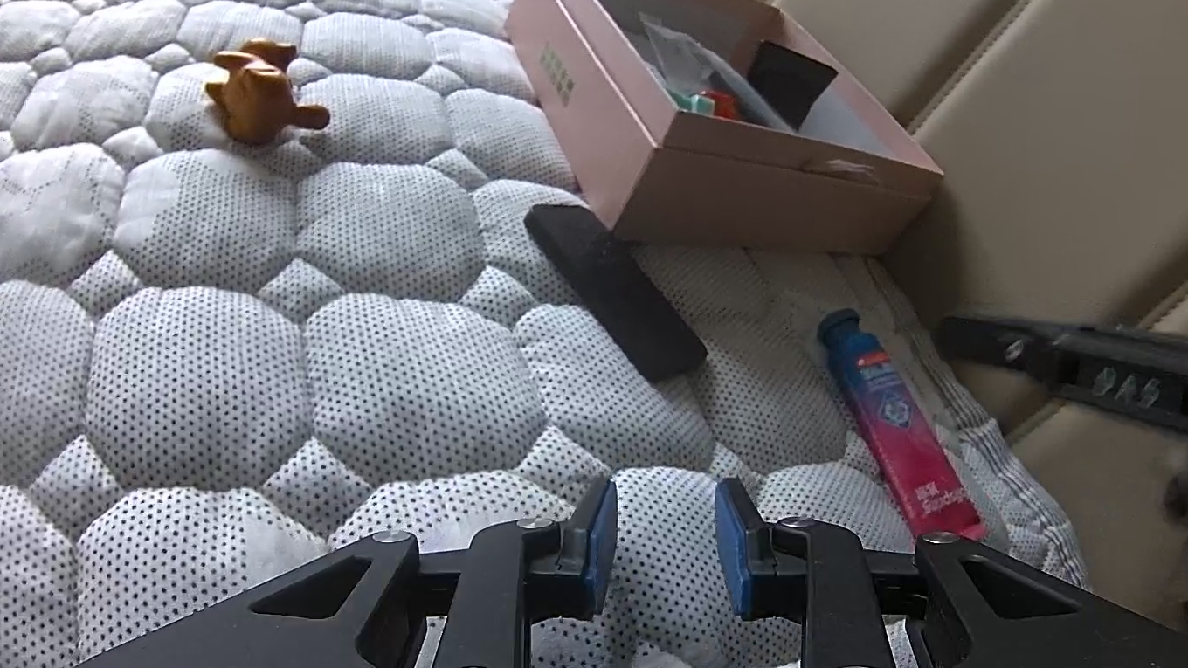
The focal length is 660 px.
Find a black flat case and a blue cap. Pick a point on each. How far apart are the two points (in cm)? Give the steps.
Black flat case: at (612, 288), depth: about 25.2 cm
Blue cap: at (838, 323), depth: about 30.2 cm
Difference across the image: about 10.3 cm
Depth difference = 30.2 - 25.2 = 5.0 cm
Straight-line distance = sqrt(difference across the image^2 + depth difference^2) = sqrt(10.3^2 + 5.0^2) = 11.4 cm
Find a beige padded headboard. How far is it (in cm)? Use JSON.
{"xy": [1054, 22], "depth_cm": 29.8}
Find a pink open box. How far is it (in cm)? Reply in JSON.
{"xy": [749, 170], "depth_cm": 28.0}
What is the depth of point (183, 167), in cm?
18.9
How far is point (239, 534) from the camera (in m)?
0.130
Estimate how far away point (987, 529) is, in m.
0.258
